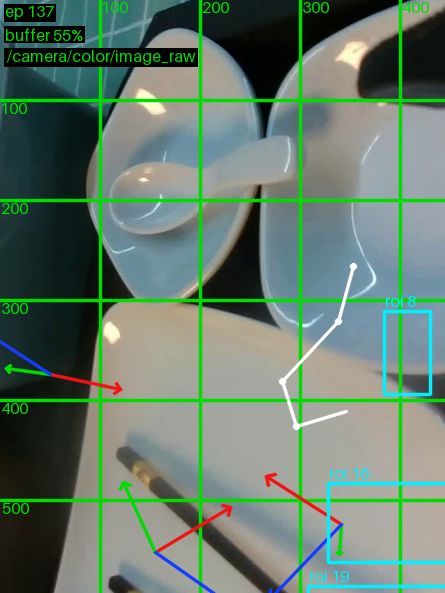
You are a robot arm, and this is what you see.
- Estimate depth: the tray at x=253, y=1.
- ~282 mm
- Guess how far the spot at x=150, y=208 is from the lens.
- ~337 mm
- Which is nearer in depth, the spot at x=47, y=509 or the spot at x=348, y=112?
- the spot at x=348, y=112
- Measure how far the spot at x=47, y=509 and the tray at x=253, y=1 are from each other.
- ~327 mm
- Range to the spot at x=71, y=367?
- ~409 mm
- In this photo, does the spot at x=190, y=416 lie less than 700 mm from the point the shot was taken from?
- yes
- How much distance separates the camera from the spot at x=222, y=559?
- ~307 mm
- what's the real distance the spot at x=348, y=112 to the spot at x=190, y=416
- ~170 mm
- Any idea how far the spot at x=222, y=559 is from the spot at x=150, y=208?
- ~174 mm
